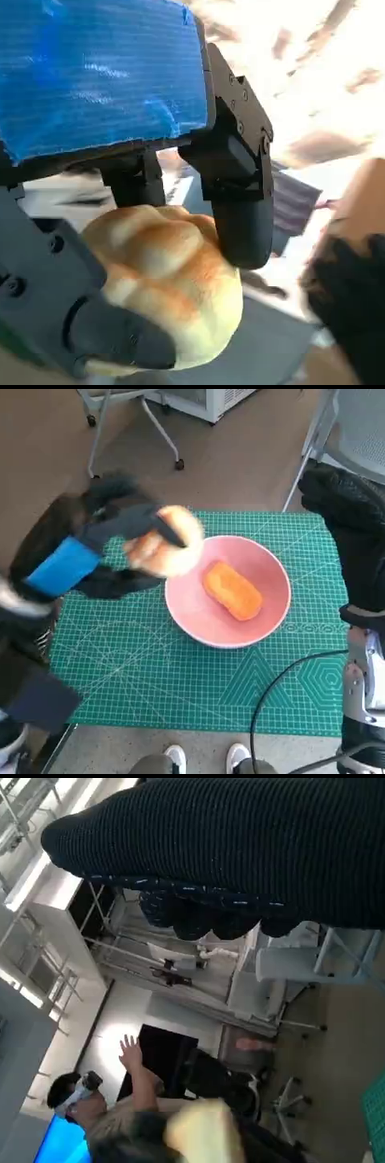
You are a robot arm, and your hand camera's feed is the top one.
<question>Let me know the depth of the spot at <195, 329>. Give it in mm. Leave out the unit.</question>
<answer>110</answer>
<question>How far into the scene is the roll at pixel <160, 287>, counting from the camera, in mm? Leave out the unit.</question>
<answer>111</answer>
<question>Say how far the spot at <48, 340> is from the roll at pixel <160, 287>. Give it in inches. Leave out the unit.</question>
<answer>1.7</answer>
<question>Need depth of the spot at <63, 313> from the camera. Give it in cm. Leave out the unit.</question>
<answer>7.5</answer>
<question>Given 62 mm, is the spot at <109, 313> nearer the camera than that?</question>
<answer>no</answer>
